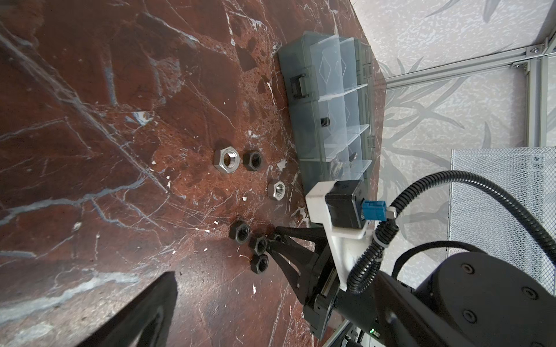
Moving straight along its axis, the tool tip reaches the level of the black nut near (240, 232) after eleven centimetres.
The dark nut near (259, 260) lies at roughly twenty-four centimetres from the camera.
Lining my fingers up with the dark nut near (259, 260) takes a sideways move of two centimetres to the left.
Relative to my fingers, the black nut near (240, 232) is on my left.
